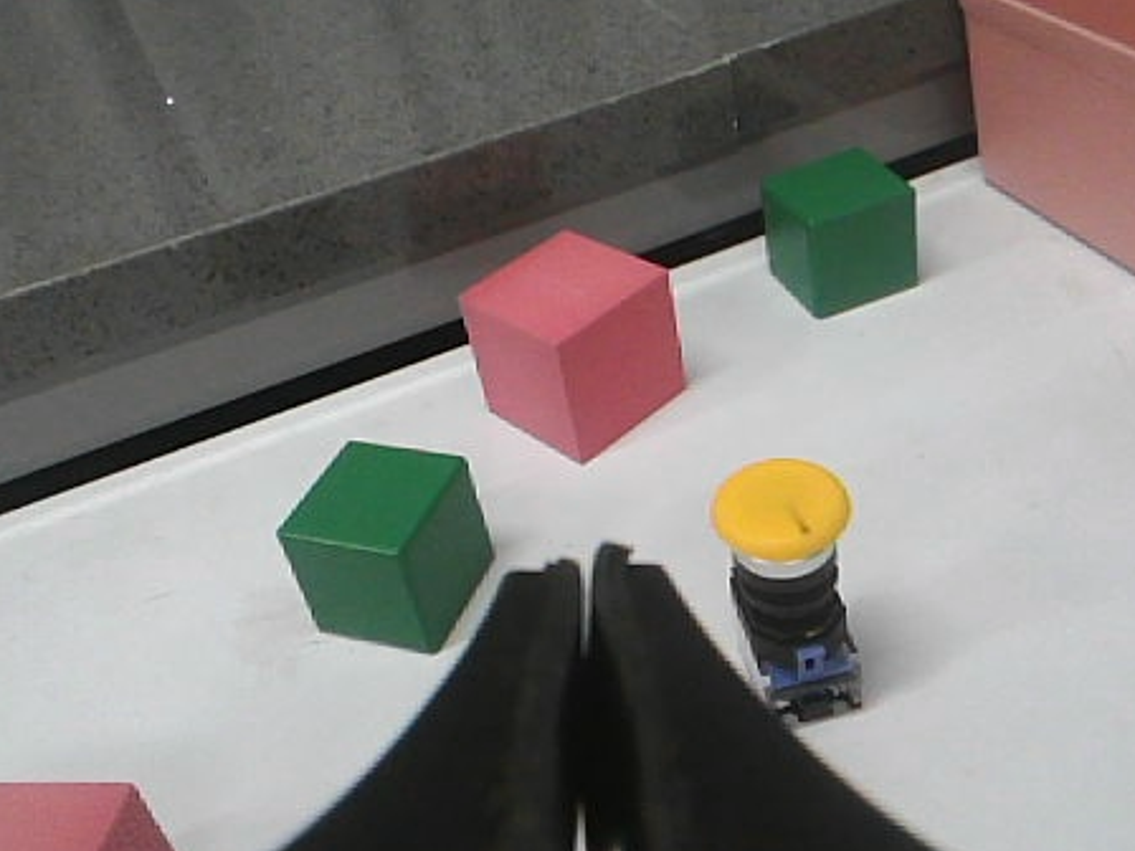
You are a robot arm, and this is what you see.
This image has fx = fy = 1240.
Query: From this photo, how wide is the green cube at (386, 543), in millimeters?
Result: 74mm
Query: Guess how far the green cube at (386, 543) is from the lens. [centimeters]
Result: 39.5cm
